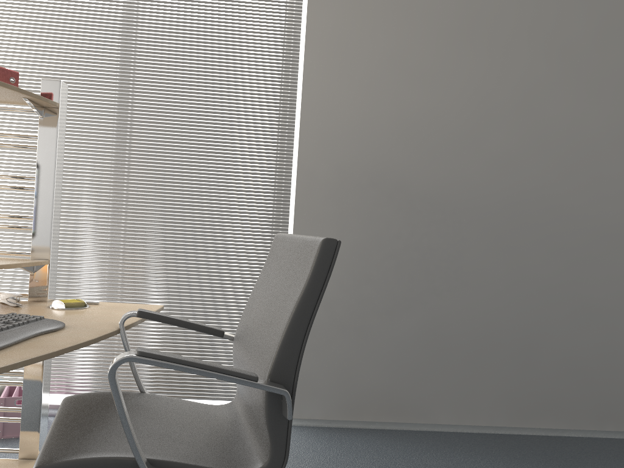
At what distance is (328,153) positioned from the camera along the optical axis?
2954 millimetres

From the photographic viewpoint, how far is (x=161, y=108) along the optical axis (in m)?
2.96

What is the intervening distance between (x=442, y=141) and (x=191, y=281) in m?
1.59

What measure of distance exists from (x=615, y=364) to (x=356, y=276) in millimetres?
1571

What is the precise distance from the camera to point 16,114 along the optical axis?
2.91m

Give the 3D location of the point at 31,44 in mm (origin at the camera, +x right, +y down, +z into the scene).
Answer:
(-1513, -1020, 2914)

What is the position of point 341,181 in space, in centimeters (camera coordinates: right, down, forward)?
(16, -29, 296)

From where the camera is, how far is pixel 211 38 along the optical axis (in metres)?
2.98

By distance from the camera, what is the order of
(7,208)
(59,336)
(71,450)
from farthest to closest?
(7,208), (59,336), (71,450)

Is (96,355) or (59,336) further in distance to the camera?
(96,355)

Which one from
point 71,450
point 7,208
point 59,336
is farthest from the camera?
point 7,208

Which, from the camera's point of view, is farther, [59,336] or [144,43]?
[144,43]

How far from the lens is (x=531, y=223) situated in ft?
9.96

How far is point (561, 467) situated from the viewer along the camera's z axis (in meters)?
2.60

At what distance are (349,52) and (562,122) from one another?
1.26 meters

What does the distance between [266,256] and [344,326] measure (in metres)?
0.58

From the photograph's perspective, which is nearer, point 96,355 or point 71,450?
point 71,450

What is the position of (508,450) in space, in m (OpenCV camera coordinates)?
(1.01, 1.11, 2.78)

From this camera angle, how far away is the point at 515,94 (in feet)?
9.91

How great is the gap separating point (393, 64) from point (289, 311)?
6.82ft

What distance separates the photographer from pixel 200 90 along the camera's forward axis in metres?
2.97

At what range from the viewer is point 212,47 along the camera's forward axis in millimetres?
2973

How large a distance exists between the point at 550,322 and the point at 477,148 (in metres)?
1.06
